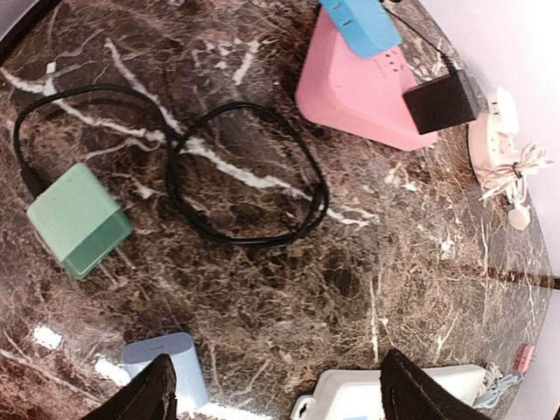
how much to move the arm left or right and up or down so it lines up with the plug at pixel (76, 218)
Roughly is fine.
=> Left: 96 mm; up: 34 mm
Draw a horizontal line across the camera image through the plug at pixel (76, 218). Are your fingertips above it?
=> No
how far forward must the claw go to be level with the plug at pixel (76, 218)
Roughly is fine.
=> 47 mm
